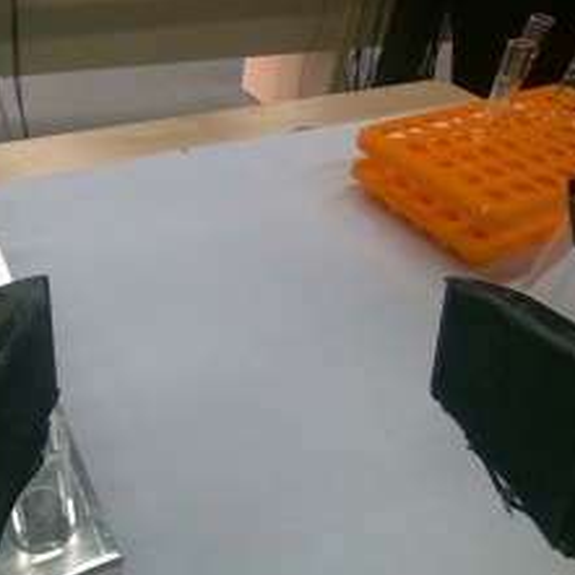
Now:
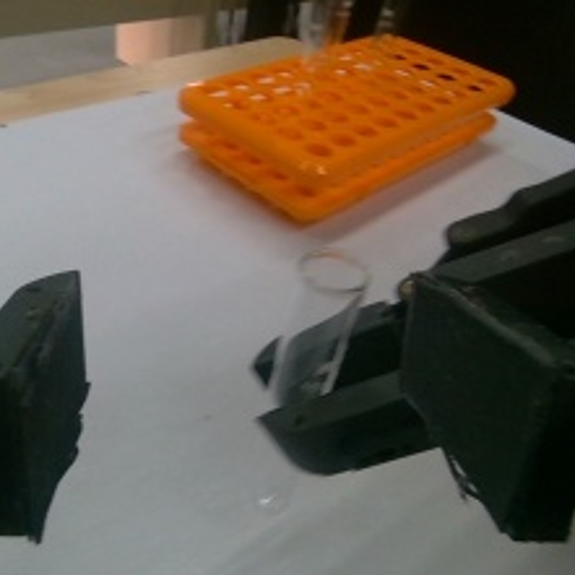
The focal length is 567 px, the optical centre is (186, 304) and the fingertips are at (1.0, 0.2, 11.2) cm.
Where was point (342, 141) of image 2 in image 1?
[521, 188]
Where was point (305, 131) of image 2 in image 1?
[484, 175]
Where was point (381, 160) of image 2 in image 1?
[559, 208]
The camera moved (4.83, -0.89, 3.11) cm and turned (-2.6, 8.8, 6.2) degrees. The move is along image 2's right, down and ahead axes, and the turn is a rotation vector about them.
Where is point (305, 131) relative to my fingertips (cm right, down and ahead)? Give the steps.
Same point in image 1: (484, 175)
Lens distortion: small
Without the rotation = (484, 175) rotated by (2.6, -8.8, -6.2) degrees = (368, 131)
Shift in x = 368 - 305 = 63 px
Pixels from centre = 368 - 186 = 182 px
Depth = (focal length * move right - pixels from centre * move ahead) / shift = (567 * 4.83 - 182 * 3.11) / 63 = (2738.61 - 566.02) / 63 = 2172.59 / 63 = 34.5 cm
Right of the camera = (x - centre x) * depth / focal length = (305 - 186) * 34.5 / 567 = 7.2 cm
Down from the camera = (y - centre y) * depth / focal length = (131 - 304) * 34.5 / 567 = -10.5 cm
From the fingertips = (right, down, depth) - fingertips = (7.2, -10.5, 34.5) - (1.0, 0.2, 11.2) = (6.2, -10.7, 23.3) cm
Between the fingers? no
